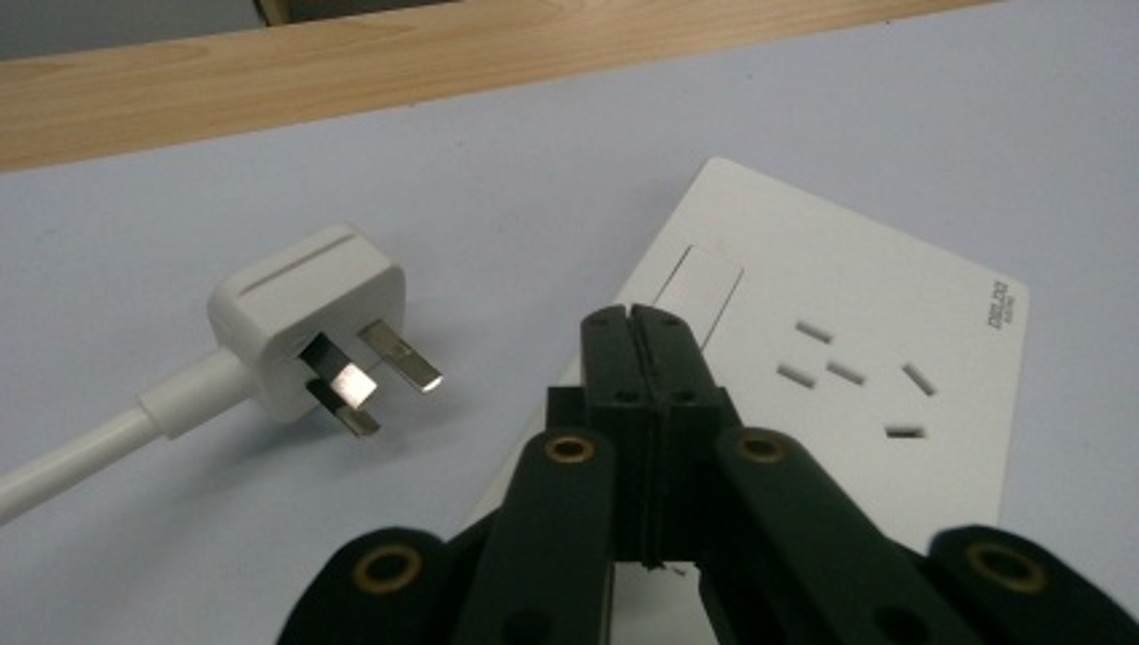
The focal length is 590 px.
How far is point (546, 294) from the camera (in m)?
0.16
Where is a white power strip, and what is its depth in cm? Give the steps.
Pixel: (860, 329)
Opposite edges: (672, 219), (1008, 446)
Size in the image = sqrt((1008 - 672)^2 + (446 - 219)^2) = 405 px
Real size ≈ 8.5 cm
Depth = focal length * real size / size in the image = 590 * 8.5 / 405 = 12.4 cm
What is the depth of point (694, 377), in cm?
8.2
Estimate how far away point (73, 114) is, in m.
0.22
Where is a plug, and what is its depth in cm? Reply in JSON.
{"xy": [307, 310], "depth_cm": 11.1}
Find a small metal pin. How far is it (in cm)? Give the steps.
Pixel: (396, 353)
Opposite edges: (368, 327), (435, 386)
Size in the image = sqrt((435 - 368)^2 + (386 - 327)^2) = 89 px
Real size ≈ 2.0 cm
Depth = focal length * real size / size in the image = 590 * 2.0 / 89 = 13.3 cm
